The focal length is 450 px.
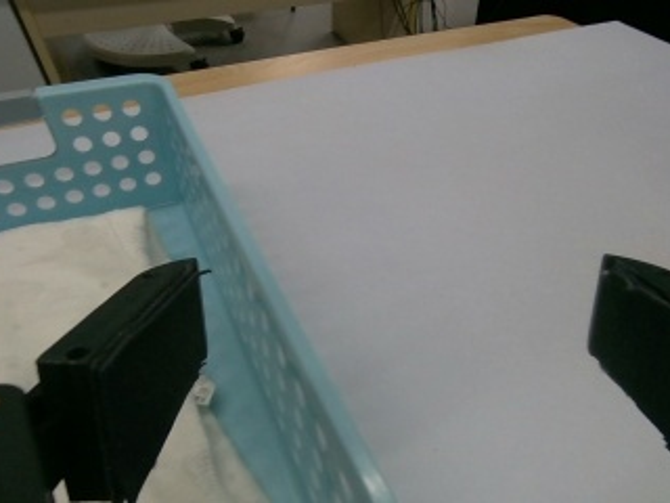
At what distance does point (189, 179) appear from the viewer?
0.231 m

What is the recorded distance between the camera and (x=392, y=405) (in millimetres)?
208

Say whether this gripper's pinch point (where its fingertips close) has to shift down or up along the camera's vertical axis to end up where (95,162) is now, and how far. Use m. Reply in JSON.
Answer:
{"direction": "up", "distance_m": 0.058}

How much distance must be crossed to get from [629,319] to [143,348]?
83 mm

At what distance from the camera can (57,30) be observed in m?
1.184

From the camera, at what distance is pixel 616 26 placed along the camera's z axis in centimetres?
57.7

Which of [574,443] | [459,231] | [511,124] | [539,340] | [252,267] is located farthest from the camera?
[511,124]

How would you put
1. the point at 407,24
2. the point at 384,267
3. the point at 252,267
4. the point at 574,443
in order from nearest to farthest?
1. the point at 252,267
2. the point at 574,443
3. the point at 384,267
4. the point at 407,24

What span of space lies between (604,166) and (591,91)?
0.139 meters

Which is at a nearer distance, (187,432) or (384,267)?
(187,432)

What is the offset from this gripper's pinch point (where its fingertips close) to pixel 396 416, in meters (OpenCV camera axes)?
(0.015, 0.068, 0.092)

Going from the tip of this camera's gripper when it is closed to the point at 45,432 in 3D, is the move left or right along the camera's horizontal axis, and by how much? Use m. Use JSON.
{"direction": "left", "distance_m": 0.051}

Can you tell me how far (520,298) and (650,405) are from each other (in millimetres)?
183

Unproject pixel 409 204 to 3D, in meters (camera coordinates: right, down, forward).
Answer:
(0.051, -0.032, 0.310)

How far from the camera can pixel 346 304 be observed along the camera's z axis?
24.8 cm

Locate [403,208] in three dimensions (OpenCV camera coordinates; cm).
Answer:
(4.6, -2.9, 30.7)

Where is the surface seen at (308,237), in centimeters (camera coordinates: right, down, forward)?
(-1.6, -0.8, 28.3)

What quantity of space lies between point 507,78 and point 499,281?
0.926ft

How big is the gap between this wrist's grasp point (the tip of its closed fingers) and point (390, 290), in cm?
14.6

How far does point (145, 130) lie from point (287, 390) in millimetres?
185

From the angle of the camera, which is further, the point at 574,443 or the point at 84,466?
the point at 574,443

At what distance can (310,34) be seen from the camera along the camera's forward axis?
2.016 m

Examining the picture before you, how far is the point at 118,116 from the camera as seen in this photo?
253 millimetres

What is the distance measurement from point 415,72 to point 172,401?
17.36 inches

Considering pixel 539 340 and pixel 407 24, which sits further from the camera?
pixel 407 24

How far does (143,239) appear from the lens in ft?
0.734

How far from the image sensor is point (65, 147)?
0.252m
